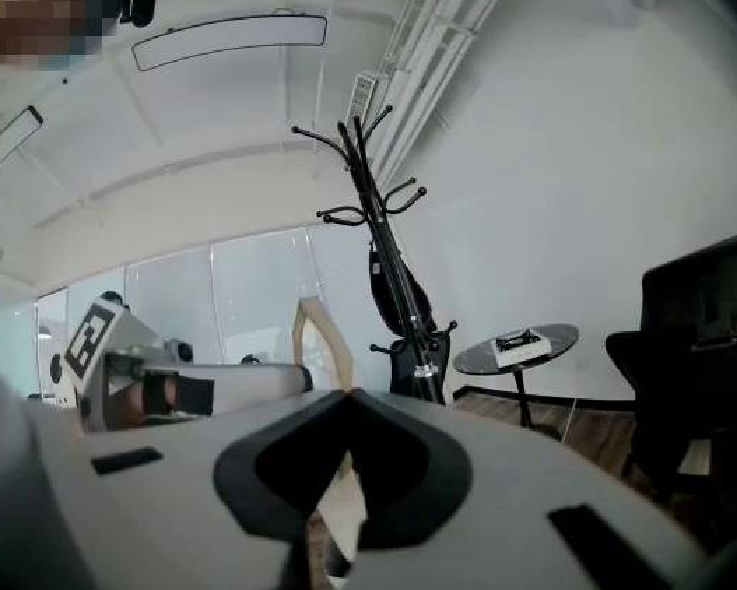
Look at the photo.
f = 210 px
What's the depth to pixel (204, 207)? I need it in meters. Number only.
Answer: 1.882
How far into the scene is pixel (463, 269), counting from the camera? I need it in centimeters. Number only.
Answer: 211.5
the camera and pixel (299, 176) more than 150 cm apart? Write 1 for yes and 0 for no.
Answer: 1
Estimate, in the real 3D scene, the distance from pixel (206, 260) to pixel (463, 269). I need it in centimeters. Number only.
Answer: 268.4
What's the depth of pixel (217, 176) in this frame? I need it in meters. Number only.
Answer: 1.986
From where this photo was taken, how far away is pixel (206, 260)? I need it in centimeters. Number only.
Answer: 179.6
